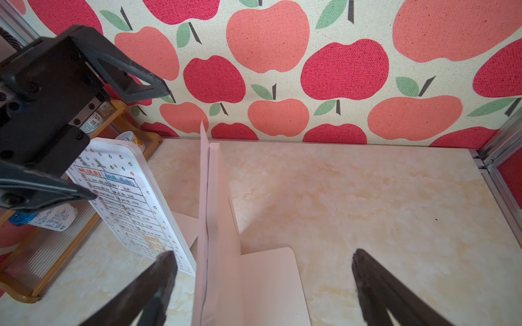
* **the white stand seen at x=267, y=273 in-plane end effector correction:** 8 mm right, then 277 mm down
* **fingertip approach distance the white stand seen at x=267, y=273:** 172 mm
